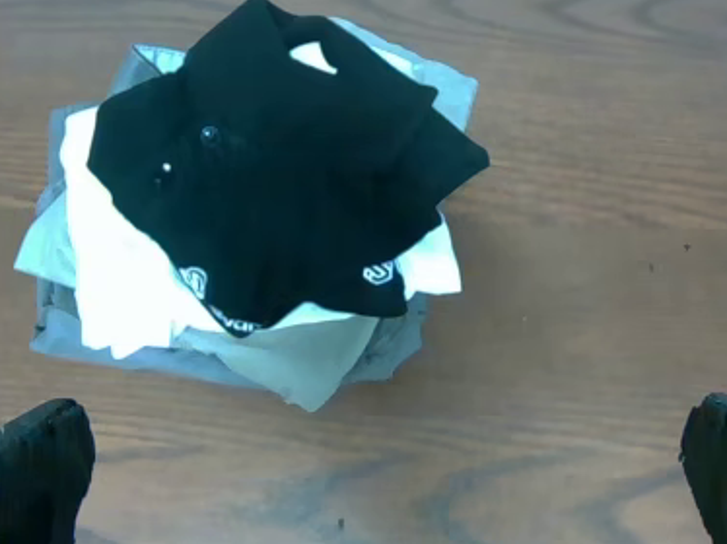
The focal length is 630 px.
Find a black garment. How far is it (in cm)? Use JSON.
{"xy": [280, 166], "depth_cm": 37.0}
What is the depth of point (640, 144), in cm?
56.6
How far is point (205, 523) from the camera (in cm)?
40.8
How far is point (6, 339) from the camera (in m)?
0.459
